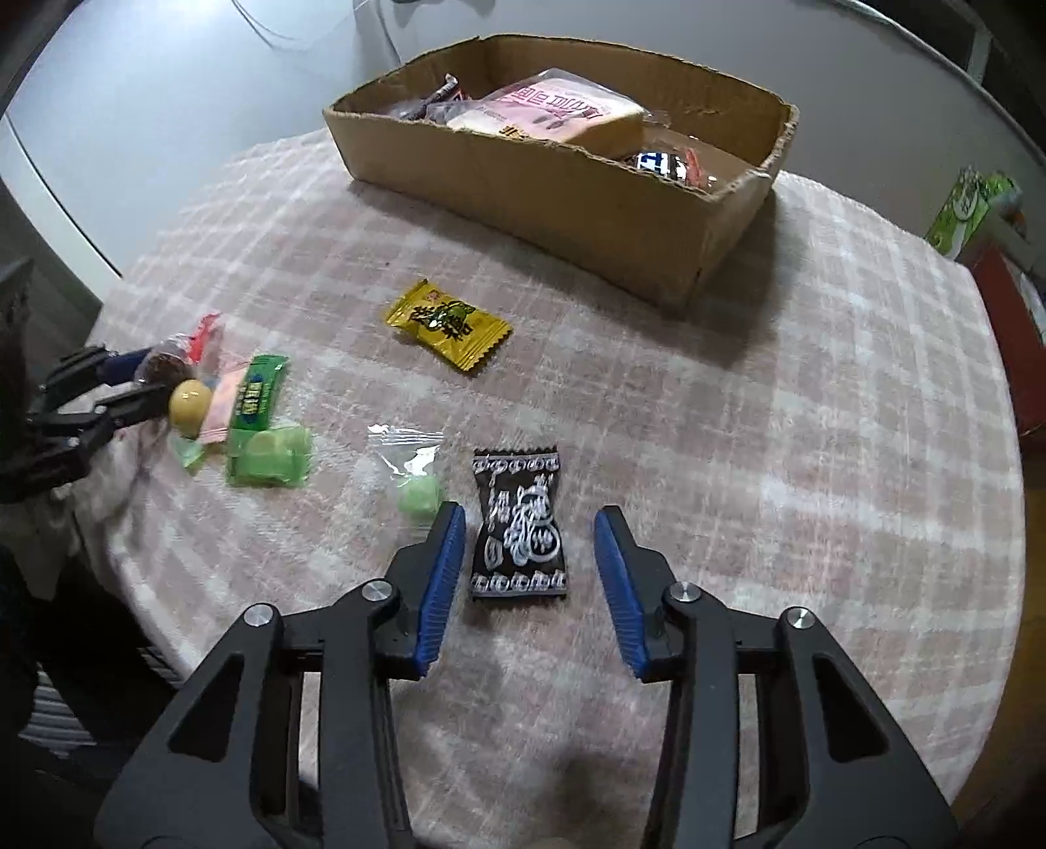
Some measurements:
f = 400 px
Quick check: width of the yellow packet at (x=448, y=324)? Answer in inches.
~1.0 inches
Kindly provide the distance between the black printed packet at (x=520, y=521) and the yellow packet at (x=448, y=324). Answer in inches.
~3.3 inches
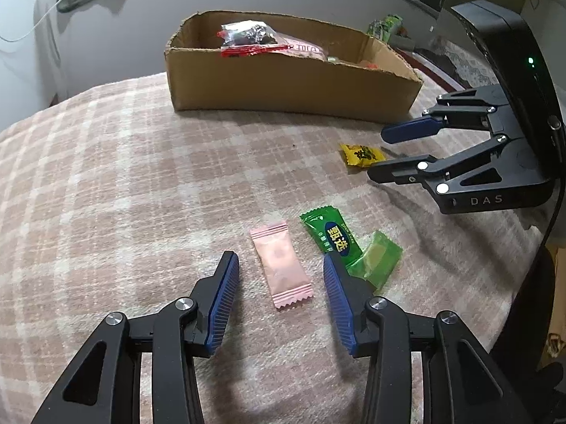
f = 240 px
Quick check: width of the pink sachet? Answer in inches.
~0.8 inches
